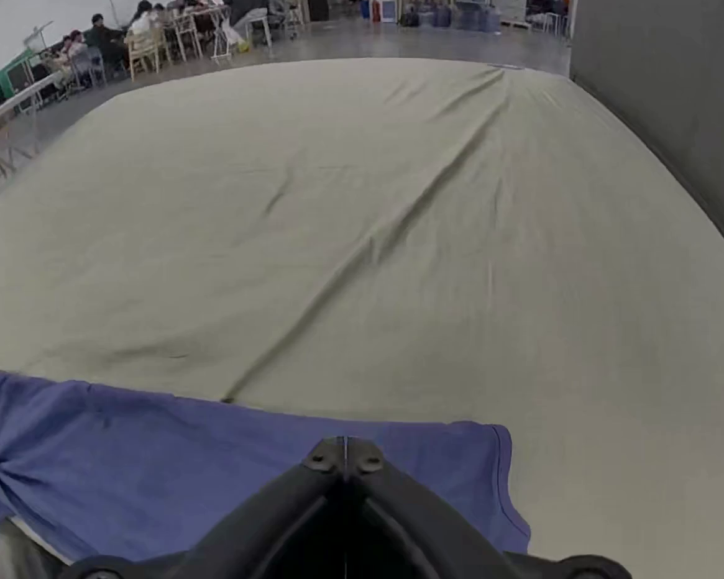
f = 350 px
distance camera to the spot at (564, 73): 3.16 metres
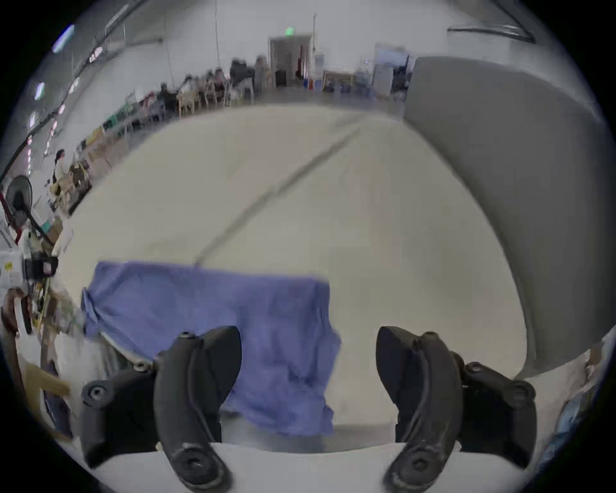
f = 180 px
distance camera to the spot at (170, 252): 0.31 metres
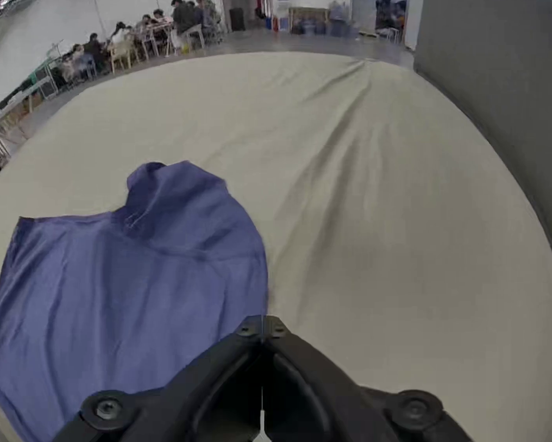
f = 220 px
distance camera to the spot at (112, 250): 0.17 metres
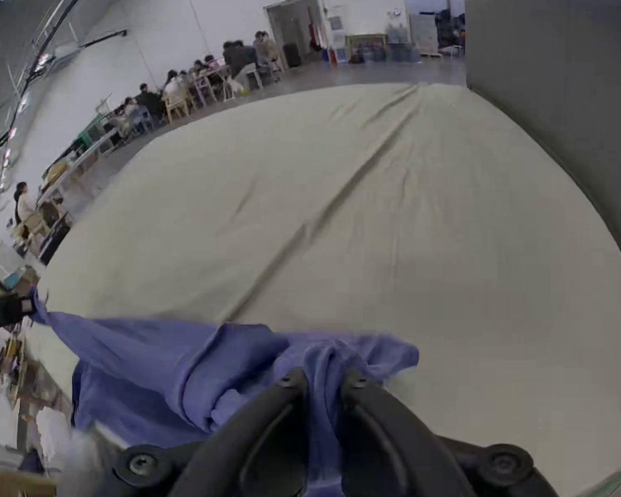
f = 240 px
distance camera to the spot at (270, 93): 3.81 metres
